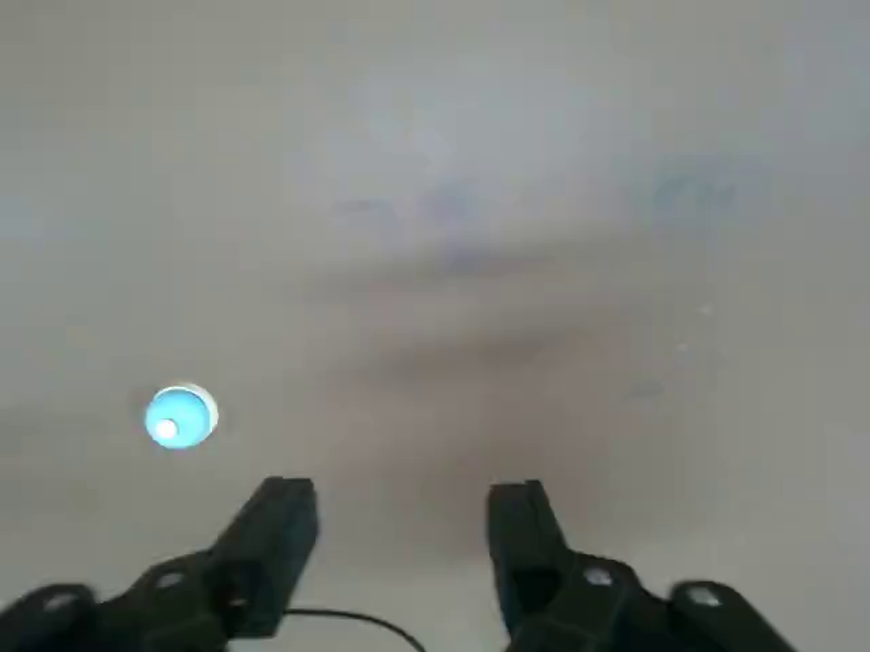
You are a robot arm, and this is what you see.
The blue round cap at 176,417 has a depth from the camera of 494 mm.
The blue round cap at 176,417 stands 39 mm high.
